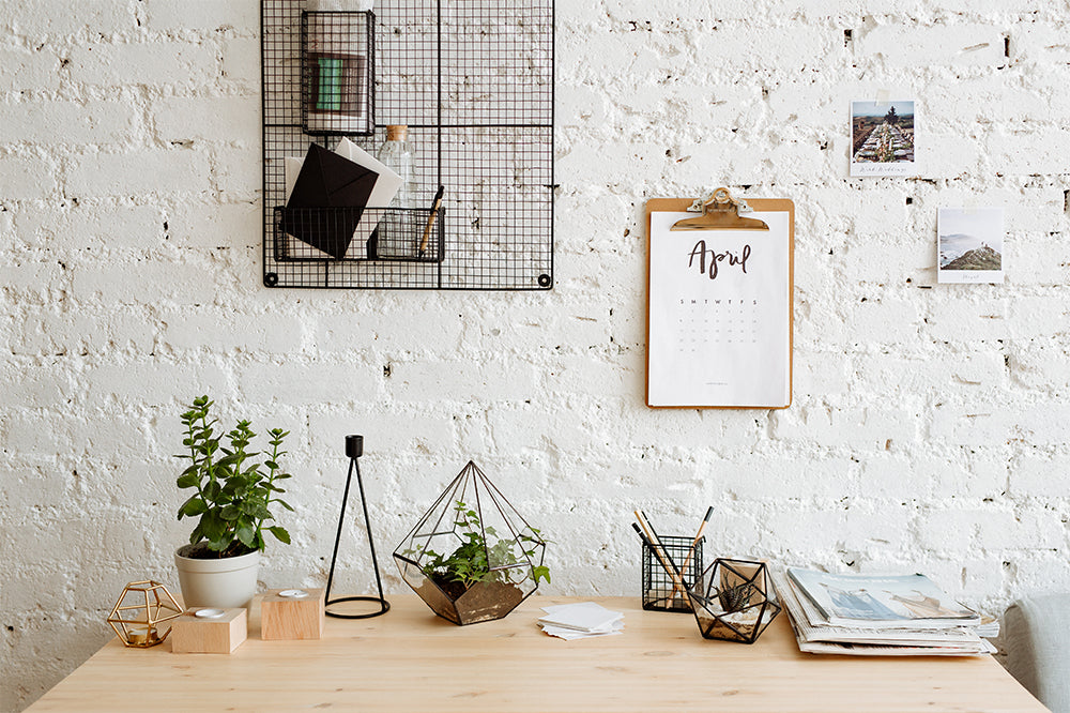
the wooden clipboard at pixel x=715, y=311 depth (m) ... 1.83
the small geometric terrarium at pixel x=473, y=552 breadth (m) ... 0.21
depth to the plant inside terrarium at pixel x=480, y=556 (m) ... 1.66
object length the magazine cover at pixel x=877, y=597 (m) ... 0.26
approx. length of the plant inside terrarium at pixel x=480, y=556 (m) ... 0.20
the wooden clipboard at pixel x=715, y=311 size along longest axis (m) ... 0.33
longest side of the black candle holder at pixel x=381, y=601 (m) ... 0.26
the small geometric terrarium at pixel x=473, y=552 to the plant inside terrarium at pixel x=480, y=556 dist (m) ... 0.01
